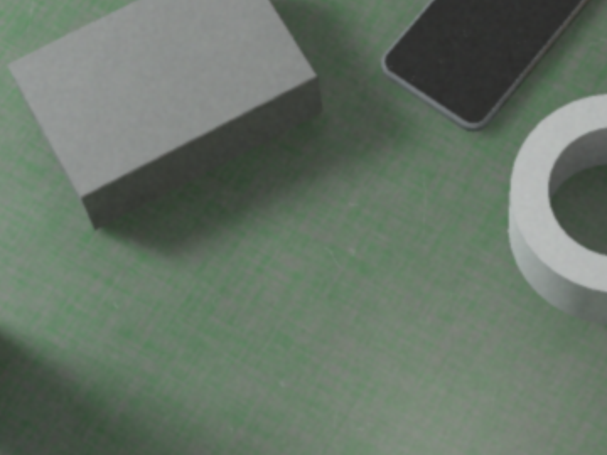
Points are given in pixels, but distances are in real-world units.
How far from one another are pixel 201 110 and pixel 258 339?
0.128m

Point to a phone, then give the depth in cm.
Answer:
(501, 10), 111.3 cm

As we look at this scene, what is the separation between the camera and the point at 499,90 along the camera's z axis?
1.093 metres

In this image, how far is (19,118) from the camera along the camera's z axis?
1.118m

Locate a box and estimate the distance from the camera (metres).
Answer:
(167, 88), 1.068 metres

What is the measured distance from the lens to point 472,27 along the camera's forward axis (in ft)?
3.643

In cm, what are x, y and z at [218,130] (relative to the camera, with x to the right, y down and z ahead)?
(-4.6, -5.3, 105.9)

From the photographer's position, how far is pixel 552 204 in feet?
3.519

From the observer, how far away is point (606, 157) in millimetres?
1071

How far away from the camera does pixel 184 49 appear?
3.531 feet

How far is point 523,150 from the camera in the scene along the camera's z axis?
1034 mm

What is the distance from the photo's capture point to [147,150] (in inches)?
41.48

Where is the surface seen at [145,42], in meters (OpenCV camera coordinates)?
(-0.087, -0.102, 1.080)
